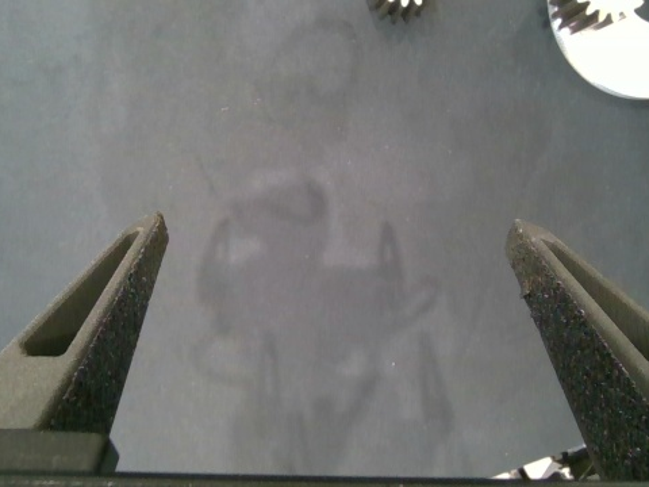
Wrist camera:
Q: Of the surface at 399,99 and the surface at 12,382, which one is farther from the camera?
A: The surface at 399,99
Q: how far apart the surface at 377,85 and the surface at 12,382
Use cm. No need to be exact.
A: 26 centimetres
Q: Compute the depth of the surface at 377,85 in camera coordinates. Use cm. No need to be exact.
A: 28 centimetres
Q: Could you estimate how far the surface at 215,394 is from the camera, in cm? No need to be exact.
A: 30 centimetres
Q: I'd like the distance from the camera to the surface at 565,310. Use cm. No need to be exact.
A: 10 centimetres
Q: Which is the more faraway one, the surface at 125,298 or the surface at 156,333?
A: The surface at 156,333
